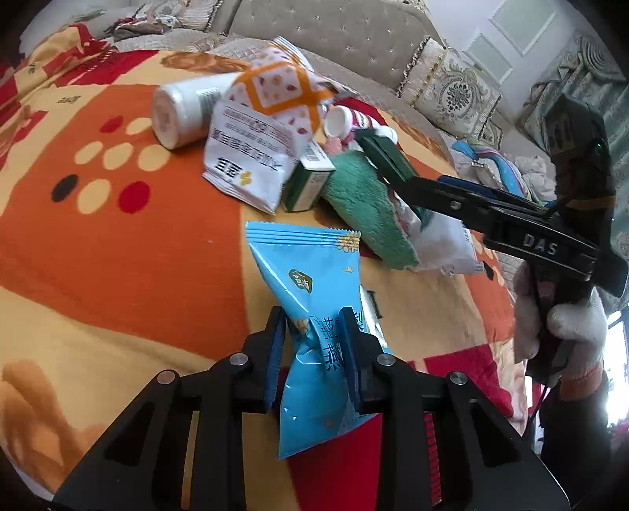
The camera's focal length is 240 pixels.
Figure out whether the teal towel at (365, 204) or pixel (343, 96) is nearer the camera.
Pixel (343, 96).
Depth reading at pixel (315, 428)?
Roughly 0.093 m.
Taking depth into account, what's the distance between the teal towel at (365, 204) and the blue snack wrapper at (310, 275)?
Roughly 0.098 m.
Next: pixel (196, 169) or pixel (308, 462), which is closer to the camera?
Pixel (308, 462).
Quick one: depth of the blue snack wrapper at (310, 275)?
Roughly 0.113 m.
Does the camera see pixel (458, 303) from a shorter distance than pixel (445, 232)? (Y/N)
N.
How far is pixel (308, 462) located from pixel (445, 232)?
Roughly 0.200 m.
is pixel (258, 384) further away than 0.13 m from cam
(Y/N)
N.
